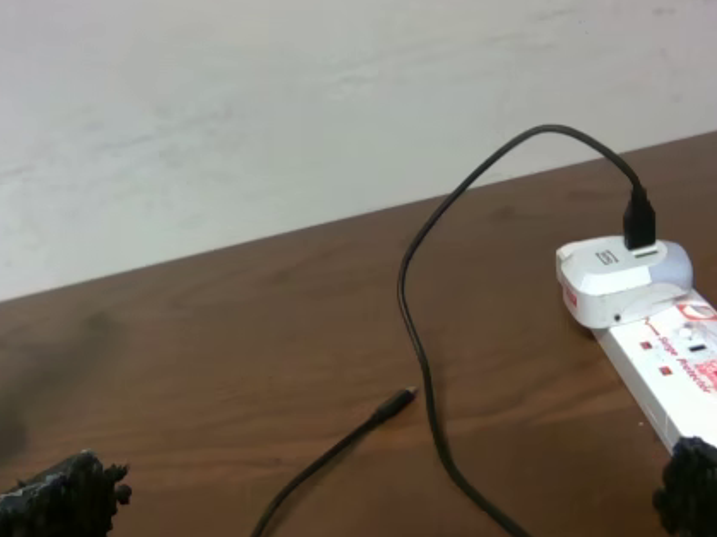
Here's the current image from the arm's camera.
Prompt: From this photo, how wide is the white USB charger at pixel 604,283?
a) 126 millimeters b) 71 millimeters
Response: b

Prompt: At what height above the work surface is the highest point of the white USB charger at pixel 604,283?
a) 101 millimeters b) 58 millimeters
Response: b

